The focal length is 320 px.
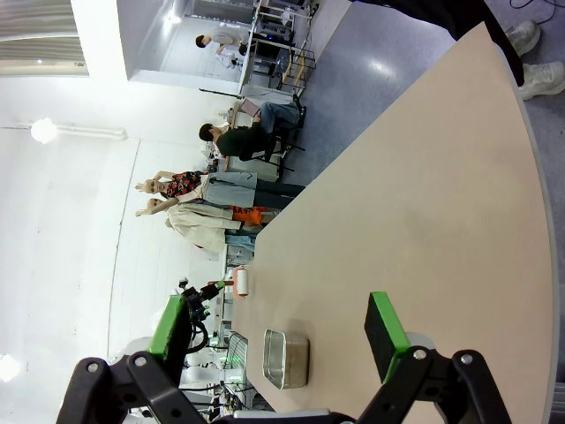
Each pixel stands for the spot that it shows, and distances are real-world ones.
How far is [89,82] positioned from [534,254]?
5.123 m

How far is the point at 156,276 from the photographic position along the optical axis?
168.52 inches

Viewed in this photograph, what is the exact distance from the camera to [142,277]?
420.3 centimetres

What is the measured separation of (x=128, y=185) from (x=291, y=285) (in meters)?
4.394

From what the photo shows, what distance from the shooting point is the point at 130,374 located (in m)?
0.083

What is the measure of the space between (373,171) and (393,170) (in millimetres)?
56

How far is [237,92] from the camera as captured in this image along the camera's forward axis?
14.031ft

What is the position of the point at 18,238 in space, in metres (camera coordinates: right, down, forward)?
(-4.062, 0.338, 3.700)

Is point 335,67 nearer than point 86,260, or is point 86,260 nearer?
point 335,67

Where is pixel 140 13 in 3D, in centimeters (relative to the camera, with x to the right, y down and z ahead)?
(-190.2, -269.0, 334.9)

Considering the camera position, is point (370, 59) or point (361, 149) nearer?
point (361, 149)

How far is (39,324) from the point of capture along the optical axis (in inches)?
138.64

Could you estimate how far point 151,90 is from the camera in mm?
4080

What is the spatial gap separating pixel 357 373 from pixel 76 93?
5.208 metres

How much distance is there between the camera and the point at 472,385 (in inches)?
2.83

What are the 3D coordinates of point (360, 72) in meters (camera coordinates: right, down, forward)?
(0.620, -1.169, 2.383)

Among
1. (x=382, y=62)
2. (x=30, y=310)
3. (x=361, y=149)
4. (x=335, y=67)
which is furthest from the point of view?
(x=30, y=310)

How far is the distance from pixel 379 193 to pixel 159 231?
4430 millimetres

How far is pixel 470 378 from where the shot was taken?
75mm

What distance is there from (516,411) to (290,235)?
72.7cm

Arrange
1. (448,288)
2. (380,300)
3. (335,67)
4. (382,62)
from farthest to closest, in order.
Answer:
(335,67), (382,62), (448,288), (380,300)

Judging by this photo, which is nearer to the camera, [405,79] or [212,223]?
[405,79]

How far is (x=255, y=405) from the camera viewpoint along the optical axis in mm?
1923
